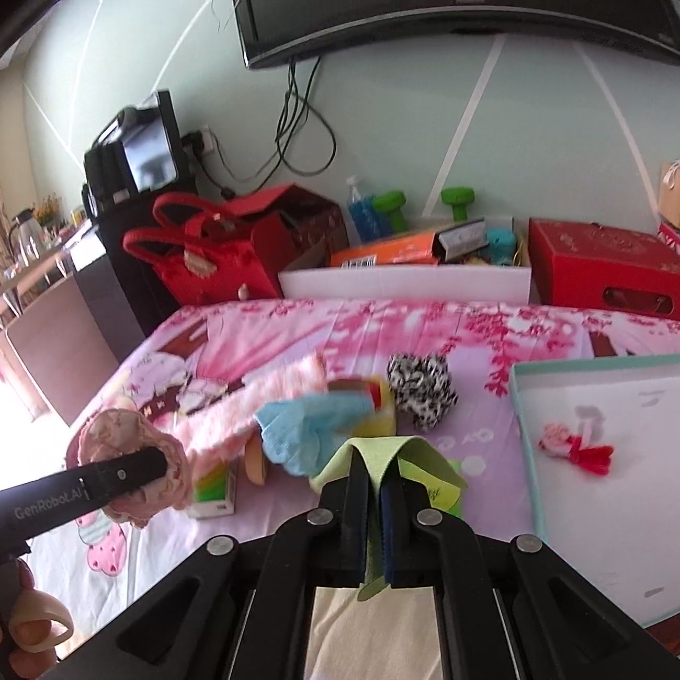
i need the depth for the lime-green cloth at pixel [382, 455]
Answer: Close to 10.5 centimeters.
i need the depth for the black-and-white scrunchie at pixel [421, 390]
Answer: Close to 25.0 centimeters.
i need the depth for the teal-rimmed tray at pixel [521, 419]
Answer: Close to 22.1 centimeters.
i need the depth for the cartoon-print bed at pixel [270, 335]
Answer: Close to 42.9 centimeters.
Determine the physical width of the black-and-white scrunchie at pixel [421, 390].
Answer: I'd put it at 4.7 centimeters.
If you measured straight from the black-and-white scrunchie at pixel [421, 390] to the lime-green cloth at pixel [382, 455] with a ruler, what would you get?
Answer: The distance is about 15.0 centimeters.
